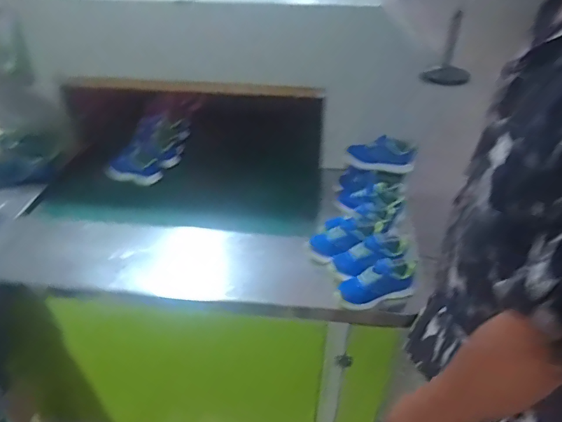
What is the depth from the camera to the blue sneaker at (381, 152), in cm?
128.4
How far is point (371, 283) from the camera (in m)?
0.98
